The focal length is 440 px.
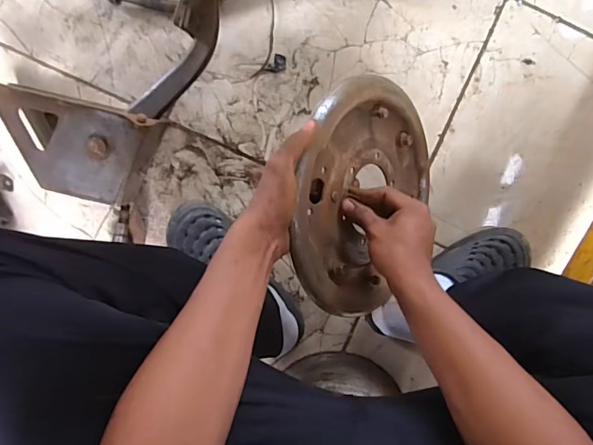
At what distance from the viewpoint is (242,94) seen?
2.268 feet

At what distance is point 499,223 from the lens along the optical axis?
67.8cm

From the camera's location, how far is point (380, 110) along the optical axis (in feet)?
1.754

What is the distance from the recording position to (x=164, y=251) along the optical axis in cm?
54.1

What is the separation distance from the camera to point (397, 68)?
0.674 metres

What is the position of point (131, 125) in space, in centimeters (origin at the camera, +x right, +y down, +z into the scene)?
(-22.5, -13.4, 62.6)

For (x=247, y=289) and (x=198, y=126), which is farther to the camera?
(x=198, y=126)

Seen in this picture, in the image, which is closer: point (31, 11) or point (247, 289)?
point (247, 289)

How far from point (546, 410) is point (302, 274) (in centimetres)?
26.1

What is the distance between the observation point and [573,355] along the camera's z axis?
41.8 centimetres

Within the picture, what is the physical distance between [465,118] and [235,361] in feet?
1.693

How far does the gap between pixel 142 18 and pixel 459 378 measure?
0.662 meters

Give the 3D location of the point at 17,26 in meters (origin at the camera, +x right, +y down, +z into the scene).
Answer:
(-0.418, -0.296, 0.699)

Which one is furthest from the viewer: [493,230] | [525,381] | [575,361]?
[493,230]

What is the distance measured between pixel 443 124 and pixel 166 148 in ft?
1.433

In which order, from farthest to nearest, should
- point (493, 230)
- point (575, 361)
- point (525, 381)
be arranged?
point (493, 230)
point (575, 361)
point (525, 381)

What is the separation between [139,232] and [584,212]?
0.708m

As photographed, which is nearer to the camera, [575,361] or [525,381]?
[525,381]

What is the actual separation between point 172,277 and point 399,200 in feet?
0.882

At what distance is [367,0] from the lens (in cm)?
66.8

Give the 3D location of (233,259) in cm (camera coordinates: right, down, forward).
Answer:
(-5.6, 3.3, 40.7)

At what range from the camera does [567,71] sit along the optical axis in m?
0.657

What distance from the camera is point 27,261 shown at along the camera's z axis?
0.371 metres
